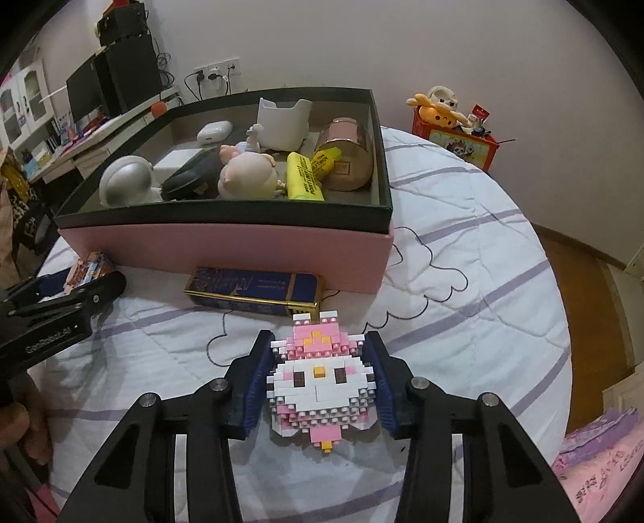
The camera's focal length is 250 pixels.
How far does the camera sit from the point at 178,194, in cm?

15.4cm.

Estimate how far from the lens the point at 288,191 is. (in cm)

The camera is 16.4cm from the point at 288,191.

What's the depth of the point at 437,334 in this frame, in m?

That's 0.121m.

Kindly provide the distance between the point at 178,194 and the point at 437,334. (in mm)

I'd say 192mm.

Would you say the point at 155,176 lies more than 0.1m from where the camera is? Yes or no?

Yes

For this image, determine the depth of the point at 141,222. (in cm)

Roughly 11.6cm from the viewpoint.

